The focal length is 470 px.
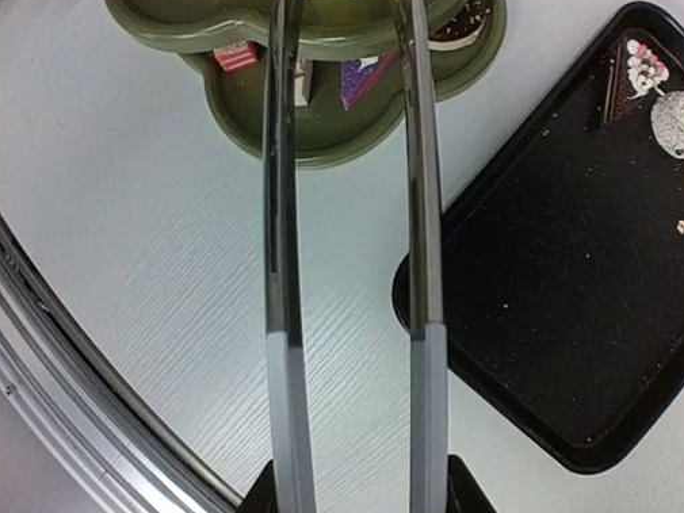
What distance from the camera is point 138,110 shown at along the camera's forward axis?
358 millimetres

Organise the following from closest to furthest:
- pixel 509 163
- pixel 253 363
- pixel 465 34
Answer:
pixel 465 34 < pixel 509 163 < pixel 253 363

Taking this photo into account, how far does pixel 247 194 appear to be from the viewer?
1.147 feet

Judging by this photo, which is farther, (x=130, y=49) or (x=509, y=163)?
(x=130, y=49)

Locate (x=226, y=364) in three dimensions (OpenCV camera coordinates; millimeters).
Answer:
(-91, 85, 353)

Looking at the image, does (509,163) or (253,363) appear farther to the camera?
(253,363)

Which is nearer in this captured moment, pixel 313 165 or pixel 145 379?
pixel 313 165

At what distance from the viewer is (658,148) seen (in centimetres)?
31.5

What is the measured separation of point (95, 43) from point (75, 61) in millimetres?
26

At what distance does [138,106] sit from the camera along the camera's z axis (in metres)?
0.358

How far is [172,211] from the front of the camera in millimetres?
356

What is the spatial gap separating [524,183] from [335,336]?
18.3 cm

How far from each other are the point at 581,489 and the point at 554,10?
1.334ft

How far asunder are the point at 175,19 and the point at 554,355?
1.119ft

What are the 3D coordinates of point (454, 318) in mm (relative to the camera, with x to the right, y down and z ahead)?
(83, 46, 335)

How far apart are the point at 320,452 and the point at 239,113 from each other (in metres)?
0.272

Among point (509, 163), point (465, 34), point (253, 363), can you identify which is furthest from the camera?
point (253, 363)

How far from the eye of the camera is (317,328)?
0.346 meters

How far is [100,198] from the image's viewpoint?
1.191 feet

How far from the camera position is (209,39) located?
8.07 inches

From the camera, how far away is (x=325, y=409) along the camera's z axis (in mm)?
346

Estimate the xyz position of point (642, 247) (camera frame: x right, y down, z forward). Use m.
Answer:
(0.239, -0.006, 0.318)

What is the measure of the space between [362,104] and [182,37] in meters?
0.161
